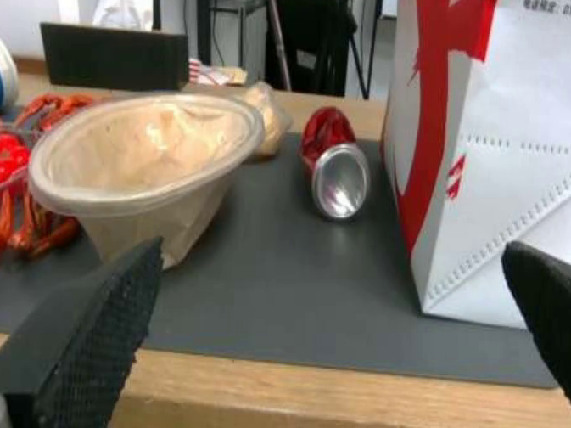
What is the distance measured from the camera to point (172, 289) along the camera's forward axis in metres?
0.302

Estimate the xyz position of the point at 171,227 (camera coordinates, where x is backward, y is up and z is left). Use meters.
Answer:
(-0.292, -0.007, 0.080)

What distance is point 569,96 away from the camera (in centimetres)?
24.1

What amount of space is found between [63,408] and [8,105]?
2.101 feet

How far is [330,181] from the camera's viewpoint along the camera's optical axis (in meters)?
0.399

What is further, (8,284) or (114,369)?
(8,284)

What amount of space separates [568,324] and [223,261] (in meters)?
0.270

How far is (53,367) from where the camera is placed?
0.244ft

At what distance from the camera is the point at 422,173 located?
0.976 ft

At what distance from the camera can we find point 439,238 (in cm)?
26.9

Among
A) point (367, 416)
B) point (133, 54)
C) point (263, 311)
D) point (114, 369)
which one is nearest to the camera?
point (114, 369)

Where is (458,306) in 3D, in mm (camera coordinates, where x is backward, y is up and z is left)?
(-282, -49, -121)

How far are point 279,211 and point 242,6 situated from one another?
5.293ft

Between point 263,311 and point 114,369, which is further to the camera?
point 263,311

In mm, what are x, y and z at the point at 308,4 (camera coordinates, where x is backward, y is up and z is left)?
(-2668, 1003, -146)

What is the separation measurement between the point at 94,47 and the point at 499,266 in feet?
2.353

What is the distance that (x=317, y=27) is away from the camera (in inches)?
106.10

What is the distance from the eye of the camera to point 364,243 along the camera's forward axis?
37.0 cm

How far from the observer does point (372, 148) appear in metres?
0.590

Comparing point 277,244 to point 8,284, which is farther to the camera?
point 277,244

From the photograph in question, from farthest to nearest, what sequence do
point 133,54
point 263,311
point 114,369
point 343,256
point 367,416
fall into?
point 133,54 → point 343,256 → point 263,311 → point 367,416 → point 114,369

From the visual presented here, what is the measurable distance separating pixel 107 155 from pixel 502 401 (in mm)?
327

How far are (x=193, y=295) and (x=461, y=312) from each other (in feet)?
0.625
